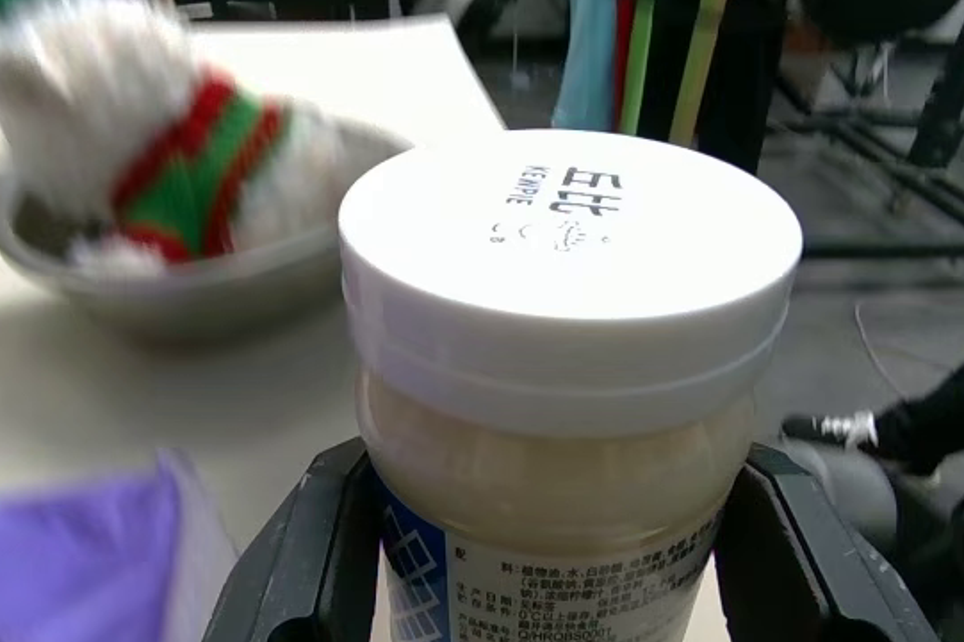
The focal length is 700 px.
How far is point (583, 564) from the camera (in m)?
0.08
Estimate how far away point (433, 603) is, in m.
0.09
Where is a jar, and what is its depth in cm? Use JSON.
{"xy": [565, 295], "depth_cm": 6.5}
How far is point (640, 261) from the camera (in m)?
0.07
